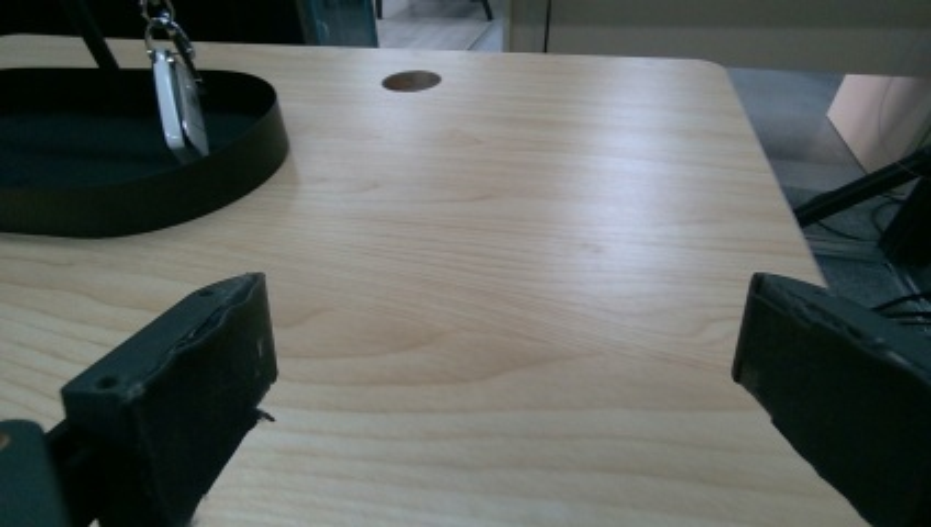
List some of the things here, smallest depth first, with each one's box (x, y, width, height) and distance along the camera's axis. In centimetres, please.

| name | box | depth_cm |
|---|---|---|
| silver metal keychain | [141, 0, 68, 162] | 26.6 |
| black oval tray | [0, 68, 288, 169] | 31.4 |

